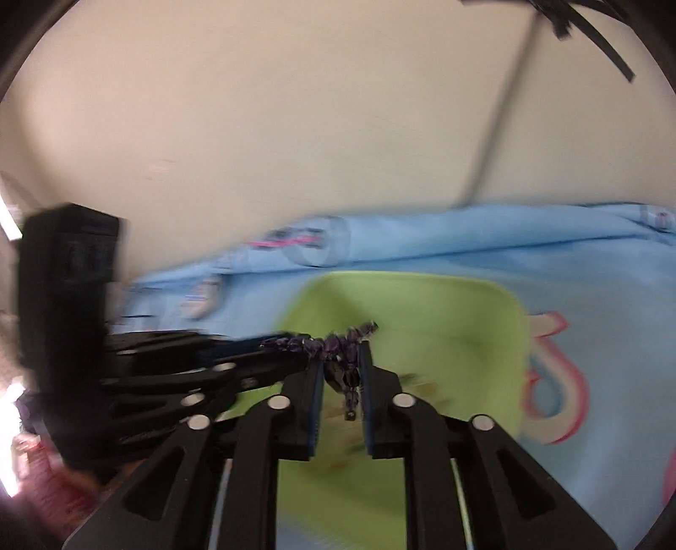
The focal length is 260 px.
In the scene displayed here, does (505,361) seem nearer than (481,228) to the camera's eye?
Yes

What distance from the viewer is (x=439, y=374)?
16.7 cm

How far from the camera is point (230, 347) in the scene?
133mm

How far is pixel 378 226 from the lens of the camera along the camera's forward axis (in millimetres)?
250

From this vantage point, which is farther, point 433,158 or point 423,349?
point 433,158

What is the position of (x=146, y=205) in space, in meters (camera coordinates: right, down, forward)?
(-0.336, -0.144, 0.341)

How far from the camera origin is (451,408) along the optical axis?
0.149 m

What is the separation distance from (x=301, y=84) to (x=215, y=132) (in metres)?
0.118

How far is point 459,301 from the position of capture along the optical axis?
0.157 meters

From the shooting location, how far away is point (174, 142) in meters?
0.241

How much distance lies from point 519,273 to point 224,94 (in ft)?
1.098

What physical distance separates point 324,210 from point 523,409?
272 mm

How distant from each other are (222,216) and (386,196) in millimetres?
227

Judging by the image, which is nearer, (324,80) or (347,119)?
(324,80)

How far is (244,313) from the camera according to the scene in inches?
12.20

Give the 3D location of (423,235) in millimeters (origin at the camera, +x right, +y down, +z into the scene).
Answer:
(77, -50, 228)

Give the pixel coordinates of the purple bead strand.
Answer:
[338, 351]

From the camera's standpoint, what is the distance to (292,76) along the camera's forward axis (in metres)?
0.171
